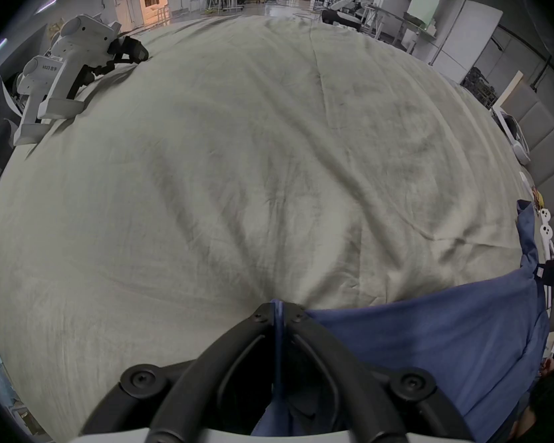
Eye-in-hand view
the spot at pixel (258,222) camera distance = 11.6 centimeters
the spot at pixel (183,94) depth = 16.5 centimeters
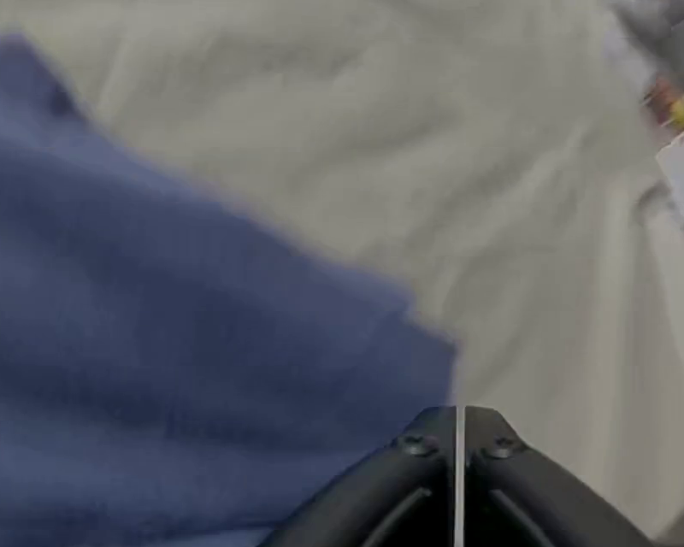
the spot at pixel (156,26) camera distance = 15.5 centimeters
the spot at pixel (160,49) depth = 15.4 centimeters
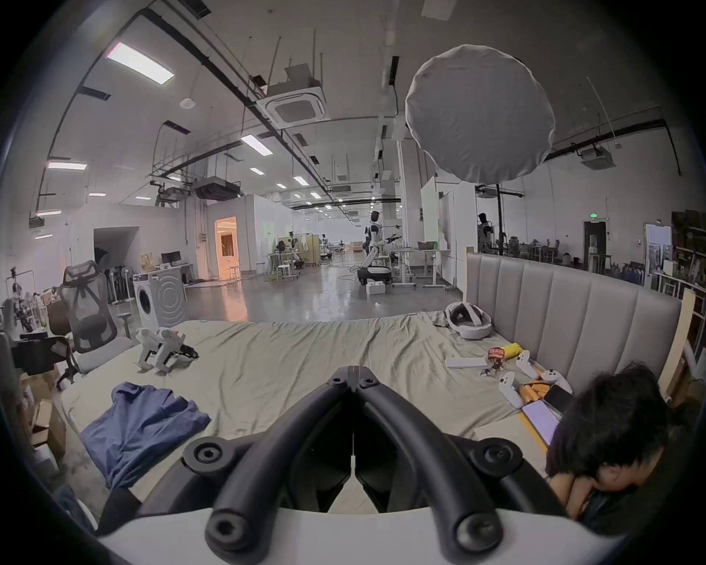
the spot at pixel (395,198) camera distance = 709.3 centimeters
the spot at pixel (271,258) depth = 682.6 centimeters
